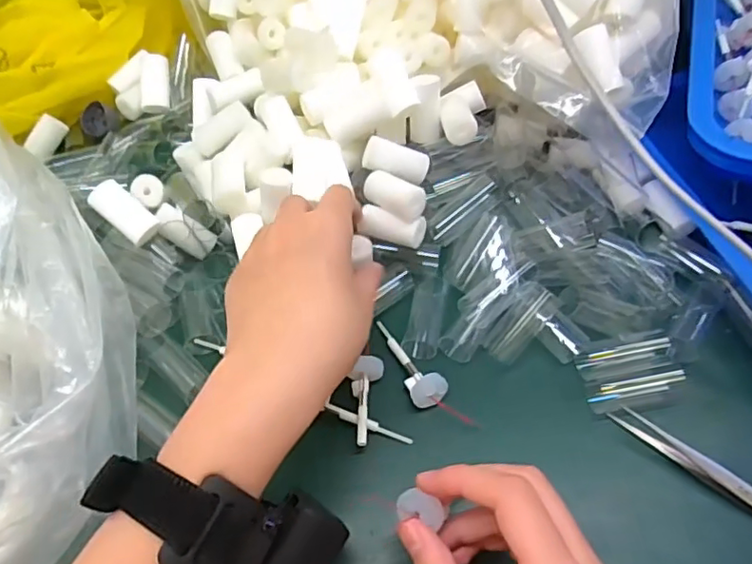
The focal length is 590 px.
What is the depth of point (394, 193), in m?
0.355
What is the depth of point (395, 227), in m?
0.360
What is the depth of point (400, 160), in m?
0.373
